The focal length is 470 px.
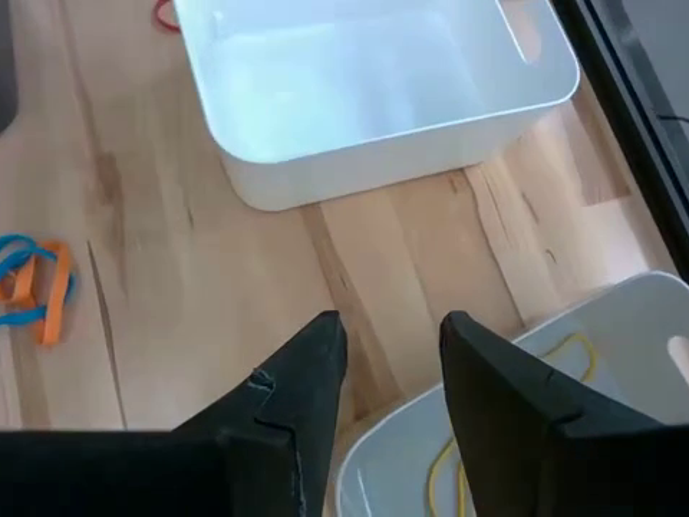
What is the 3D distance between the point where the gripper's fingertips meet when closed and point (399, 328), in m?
0.169

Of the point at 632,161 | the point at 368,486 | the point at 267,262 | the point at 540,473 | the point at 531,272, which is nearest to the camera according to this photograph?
the point at 540,473

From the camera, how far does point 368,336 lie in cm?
27.1

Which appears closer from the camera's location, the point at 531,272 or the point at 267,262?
the point at 267,262

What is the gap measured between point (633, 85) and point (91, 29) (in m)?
0.371

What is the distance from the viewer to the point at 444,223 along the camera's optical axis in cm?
29.8

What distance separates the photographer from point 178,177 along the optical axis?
27.8cm

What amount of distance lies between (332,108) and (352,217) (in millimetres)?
74

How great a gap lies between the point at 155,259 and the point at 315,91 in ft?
0.473

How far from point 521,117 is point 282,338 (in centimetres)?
17.5

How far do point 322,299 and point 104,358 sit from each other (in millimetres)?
119

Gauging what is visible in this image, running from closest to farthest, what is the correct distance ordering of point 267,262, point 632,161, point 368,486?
1. point 368,486
2. point 267,262
3. point 632,161

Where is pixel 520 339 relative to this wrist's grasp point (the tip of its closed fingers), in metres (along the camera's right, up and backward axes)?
(0.072, -0.021, -0.117)

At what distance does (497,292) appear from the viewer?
0.292 metres

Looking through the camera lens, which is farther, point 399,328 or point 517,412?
point 399,328

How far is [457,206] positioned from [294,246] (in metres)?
0.109

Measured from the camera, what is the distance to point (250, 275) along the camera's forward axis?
0.269 meters

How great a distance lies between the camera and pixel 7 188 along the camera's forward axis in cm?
26.0

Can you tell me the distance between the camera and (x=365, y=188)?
0.942ft

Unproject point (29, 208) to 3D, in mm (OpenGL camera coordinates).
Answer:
(-173, 27, -259)

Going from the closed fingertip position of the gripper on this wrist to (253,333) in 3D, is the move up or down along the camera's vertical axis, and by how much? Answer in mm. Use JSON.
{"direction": "down", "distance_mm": 24}

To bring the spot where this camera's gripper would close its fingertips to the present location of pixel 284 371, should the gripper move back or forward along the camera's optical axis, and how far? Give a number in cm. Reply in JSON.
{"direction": "back", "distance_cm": 3.4}

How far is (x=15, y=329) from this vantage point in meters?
0.242

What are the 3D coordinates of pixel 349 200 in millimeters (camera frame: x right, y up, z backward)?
(3, 36, -292)

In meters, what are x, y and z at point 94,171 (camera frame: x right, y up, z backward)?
(-0.143, 0.050, -0.271)

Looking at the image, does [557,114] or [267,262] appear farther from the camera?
[557,114]

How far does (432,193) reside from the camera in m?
0.303
